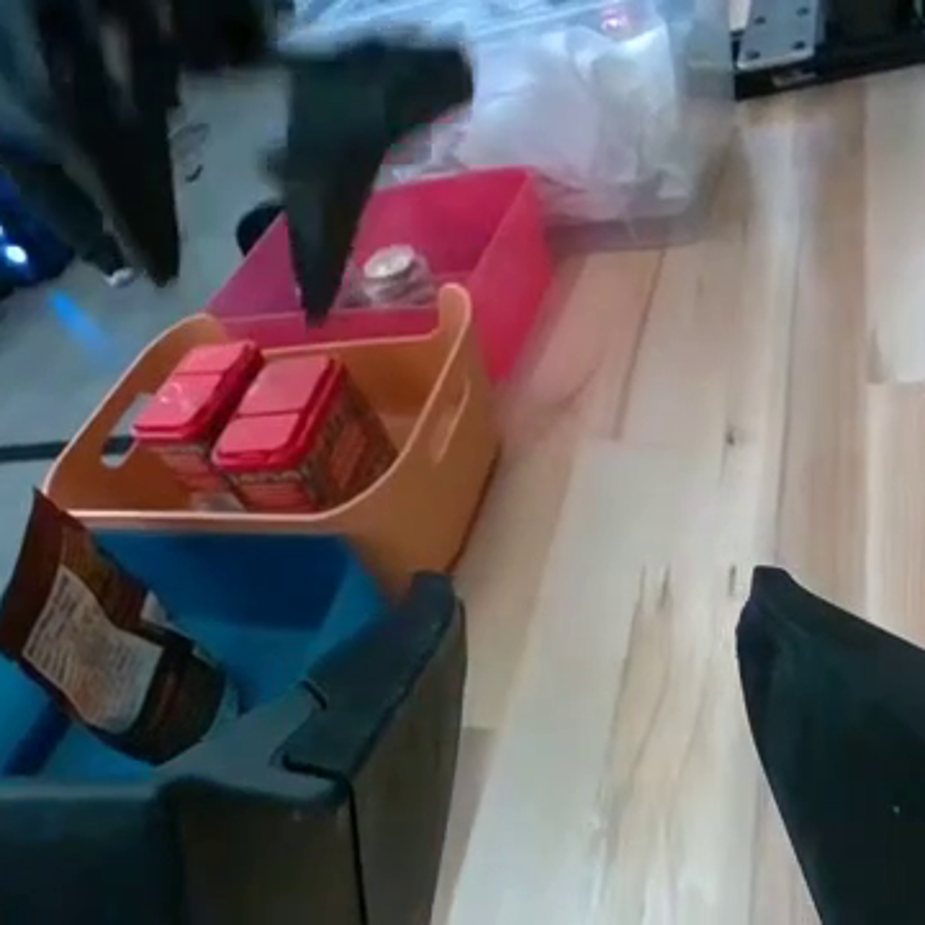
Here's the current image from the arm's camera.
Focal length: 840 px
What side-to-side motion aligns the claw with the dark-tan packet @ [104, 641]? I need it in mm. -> 171 mm left
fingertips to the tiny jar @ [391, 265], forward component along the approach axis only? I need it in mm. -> 394 mm
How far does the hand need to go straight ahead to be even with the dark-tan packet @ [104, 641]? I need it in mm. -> 181 mm
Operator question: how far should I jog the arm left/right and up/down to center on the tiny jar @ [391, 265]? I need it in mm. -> 86 mm left, then 3 mm up
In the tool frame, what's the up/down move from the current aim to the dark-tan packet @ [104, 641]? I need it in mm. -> 115 mm down
